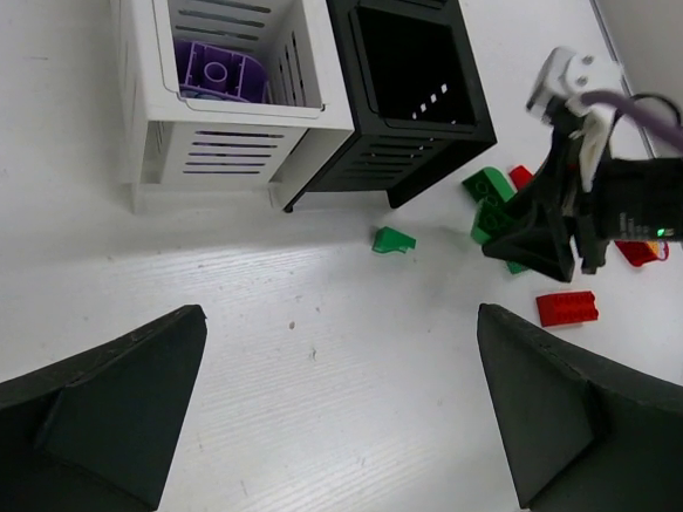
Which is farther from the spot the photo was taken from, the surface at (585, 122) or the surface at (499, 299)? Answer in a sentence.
Between the surface at (585, 122) and the surface at (499, 299), the one lying at greater depth is the surface at (499, 299).

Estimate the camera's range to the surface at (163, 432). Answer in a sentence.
The camera's distance to the surface at (163, 432) comes out to 12.1 centimetres.

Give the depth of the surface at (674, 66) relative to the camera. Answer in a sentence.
From the lens, the surface at (674, 66) is about 65.5 centimetres away.

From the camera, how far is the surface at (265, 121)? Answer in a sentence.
Looking through the camera, the surface at (265, 121) is about 23.2 centimetres away.

